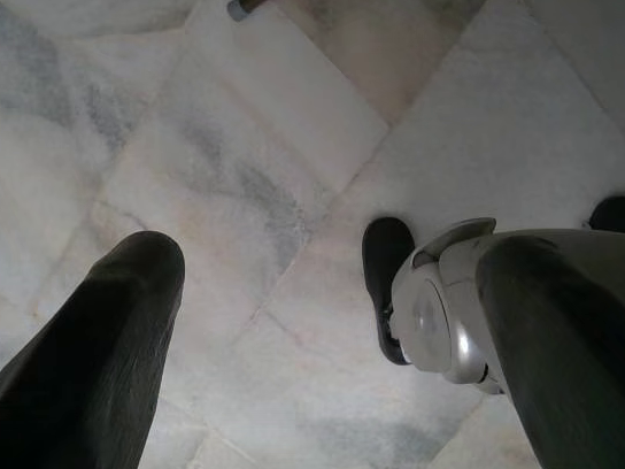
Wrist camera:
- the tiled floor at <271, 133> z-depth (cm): 60.0
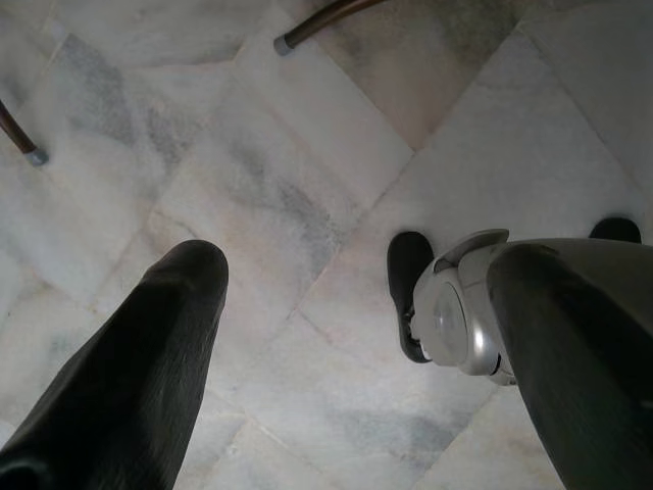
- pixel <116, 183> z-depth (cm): 62.9
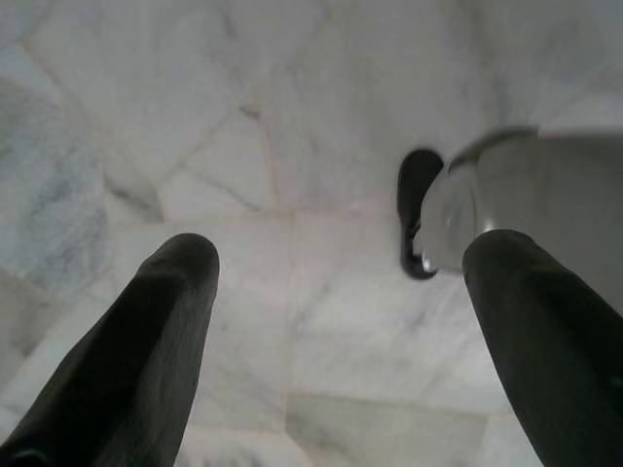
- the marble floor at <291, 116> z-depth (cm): 57.6
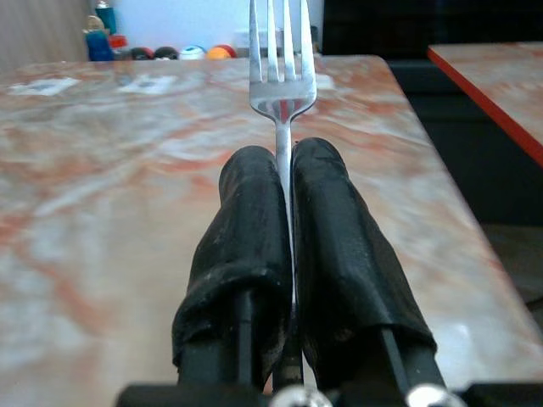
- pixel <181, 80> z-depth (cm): 69.9
